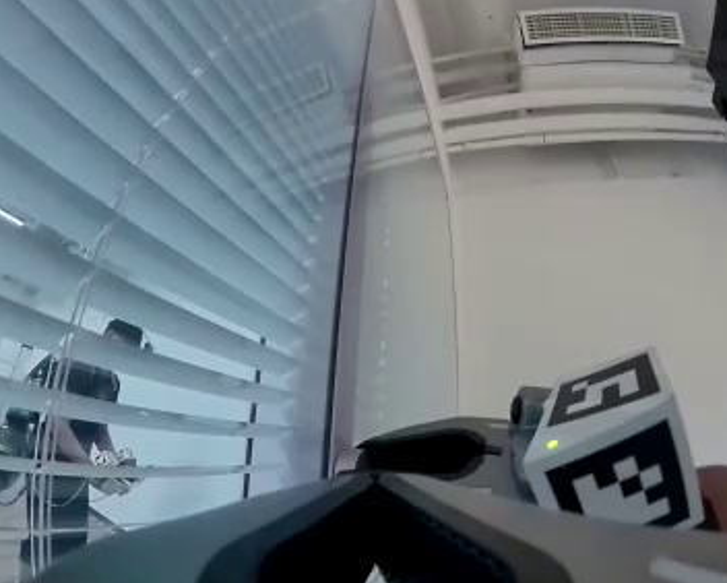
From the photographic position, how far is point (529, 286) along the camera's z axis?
1.462m

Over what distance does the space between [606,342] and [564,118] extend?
46.84 inches

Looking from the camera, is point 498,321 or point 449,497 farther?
point 498,321

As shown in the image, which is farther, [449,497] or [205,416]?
[205,416]

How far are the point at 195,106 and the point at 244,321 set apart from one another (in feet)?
0.424

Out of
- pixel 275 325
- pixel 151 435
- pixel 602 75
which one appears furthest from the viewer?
pixel 602 75

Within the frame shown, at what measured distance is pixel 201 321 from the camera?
0.150 metres

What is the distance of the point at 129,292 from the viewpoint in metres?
0.115

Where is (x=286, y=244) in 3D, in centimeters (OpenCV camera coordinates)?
(-5.8, -3.5, 22.9)

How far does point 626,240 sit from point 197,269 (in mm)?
1968

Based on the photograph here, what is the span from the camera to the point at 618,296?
131.6cm

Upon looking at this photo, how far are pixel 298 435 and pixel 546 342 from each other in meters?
1.488

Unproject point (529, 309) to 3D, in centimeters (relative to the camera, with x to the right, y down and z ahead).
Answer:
(82.3, 8.0, 142.7)

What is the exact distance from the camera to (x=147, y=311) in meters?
0.122

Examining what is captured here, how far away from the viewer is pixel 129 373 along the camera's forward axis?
0.110 m

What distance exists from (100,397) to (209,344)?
0.062m

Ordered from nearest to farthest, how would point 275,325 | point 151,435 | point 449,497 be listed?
point 449,497, point 151,435, point 275,325

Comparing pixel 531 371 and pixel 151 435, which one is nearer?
pixel 151 435

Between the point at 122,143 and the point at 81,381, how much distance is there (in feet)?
0.339

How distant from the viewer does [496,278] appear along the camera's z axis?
1.518 metres

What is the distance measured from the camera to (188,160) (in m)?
0.149

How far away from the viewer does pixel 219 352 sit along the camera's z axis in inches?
6.28

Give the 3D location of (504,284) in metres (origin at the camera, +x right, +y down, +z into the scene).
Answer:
(0.718, -0.043, 1.497)
